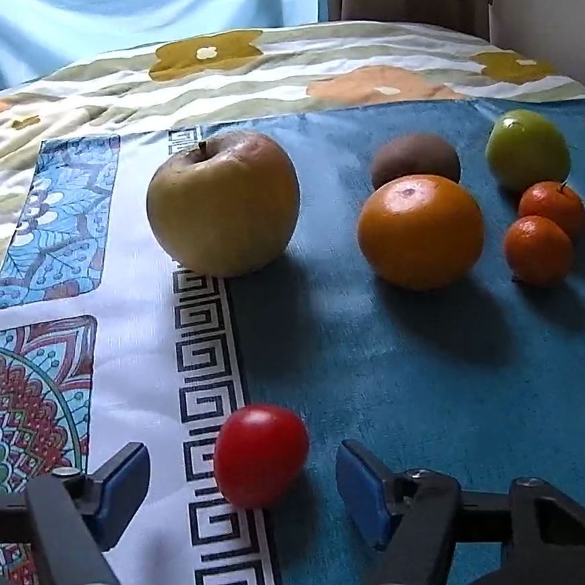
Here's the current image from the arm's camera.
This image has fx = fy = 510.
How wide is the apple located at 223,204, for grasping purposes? ~0.072m
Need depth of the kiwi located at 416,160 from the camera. ~0.254m
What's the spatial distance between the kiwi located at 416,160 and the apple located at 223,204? ~0.119m
